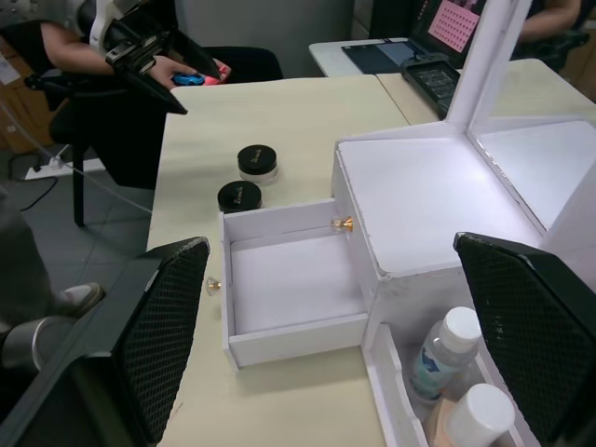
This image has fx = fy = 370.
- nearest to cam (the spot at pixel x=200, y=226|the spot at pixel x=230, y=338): spot at pixel x=230, y=338
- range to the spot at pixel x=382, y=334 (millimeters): 281
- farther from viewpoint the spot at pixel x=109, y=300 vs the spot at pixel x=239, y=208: spot at pixel x=239, y=208
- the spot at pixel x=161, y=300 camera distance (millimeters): 72
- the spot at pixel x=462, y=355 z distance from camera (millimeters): 230
